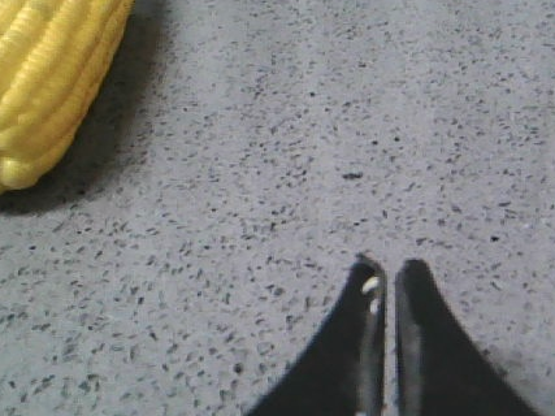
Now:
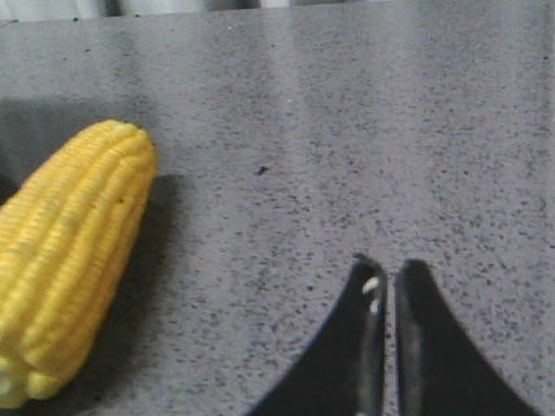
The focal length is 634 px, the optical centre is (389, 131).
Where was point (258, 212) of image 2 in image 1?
[255, 23]
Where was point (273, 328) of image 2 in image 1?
[272, 130]
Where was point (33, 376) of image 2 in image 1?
[4, 161]
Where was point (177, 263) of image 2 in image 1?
[167, 68]
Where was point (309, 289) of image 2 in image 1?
[311, 95]
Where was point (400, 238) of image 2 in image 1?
[412, 49]
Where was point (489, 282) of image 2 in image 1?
[508, 91]
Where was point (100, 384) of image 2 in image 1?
[85, 179]
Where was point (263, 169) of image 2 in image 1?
out of view
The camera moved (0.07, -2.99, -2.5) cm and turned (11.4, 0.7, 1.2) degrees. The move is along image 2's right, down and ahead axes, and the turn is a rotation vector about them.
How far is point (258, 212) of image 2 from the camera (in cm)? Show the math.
Match in image 1: (255, 23)
Lens distortion: small
Corrected for the turn = (255, 23) rotated by (-11.4, -0.7, -1.2) degrees = (248, 153)
Shift in y = 153 − 212 = -59 px
Pixels from centre = 153 − 131 = 22 px
Depth = (focal length × move down − pixels from centre × move ahead) / shift = (634 × (-2.99) − 22 × (-2.5)) / (-59) = (-1895.66 − (-55)) / (-59) = -1840.66 / (-59) = 31.2 cm
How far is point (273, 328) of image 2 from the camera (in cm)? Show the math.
Match in image 1: (272, 130)
Lens distortion: small
Corrected for the turn = (272, 130) rotated by (-11.4, -0.7, -1.2) degrees = (263, 261)
Shift in y = 261 − 328 = -67 px
Pixels from centre = 261 − 131 = 130 px
Depth = (focal length × move down − pixels from centre × move ahead) / shift = (634 × (-2.99) − 130 × (-2.5)) / (-67) = (-1895.66 − (-325)) / (-67) = -1570.66 / (-67) = 23.4 cm
